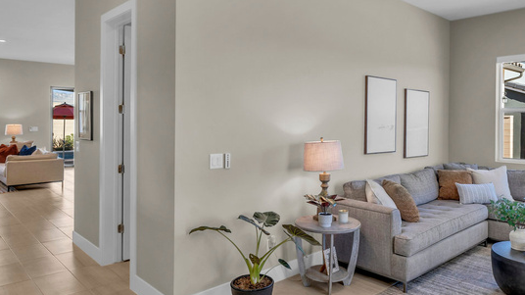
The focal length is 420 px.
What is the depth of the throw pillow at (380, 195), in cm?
388.7
